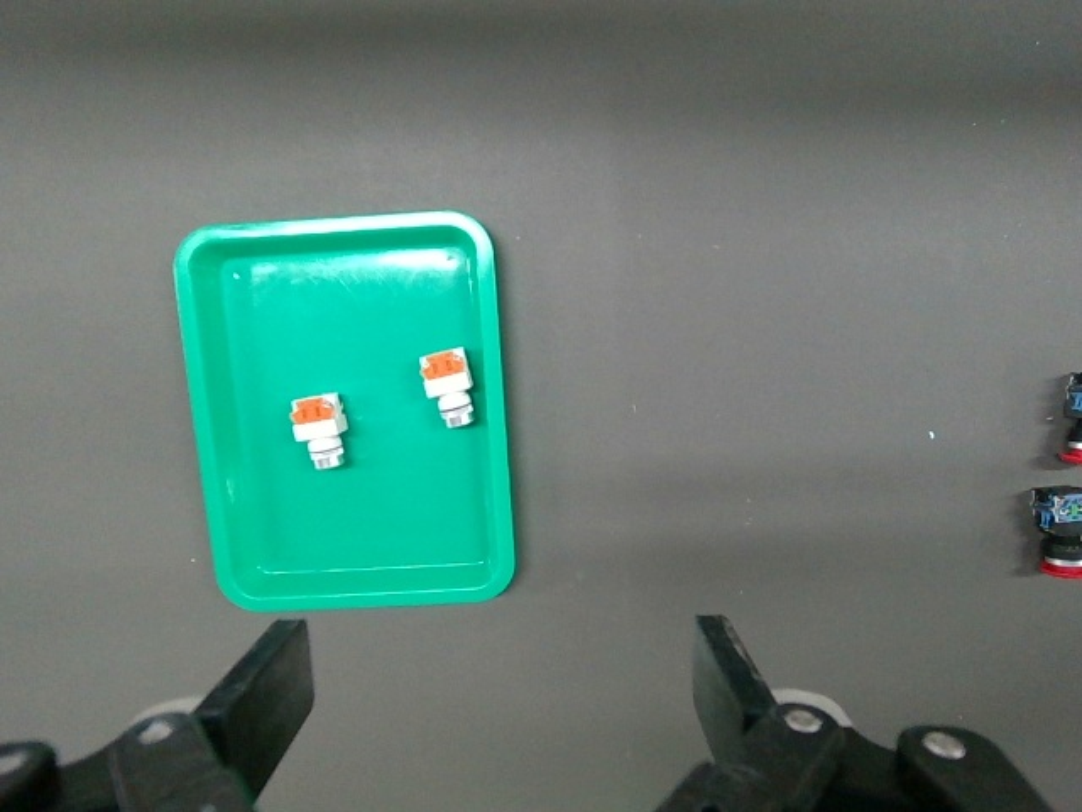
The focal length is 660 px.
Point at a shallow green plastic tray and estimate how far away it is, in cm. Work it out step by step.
Location: (298, 308)
Edge pixels: (331, 219), (358, 606)
Apparent size = sqrt((358 - 331)^2 + (606 - 219)^2) = 388 px
Physical size: about 33.3 cm
Distance from the camera = focal length * physical size / apparent size = 660 * 33.3 / 388 = 56.6 cm
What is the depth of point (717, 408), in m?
0.57
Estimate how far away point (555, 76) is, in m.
0.54
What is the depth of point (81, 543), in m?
0.60
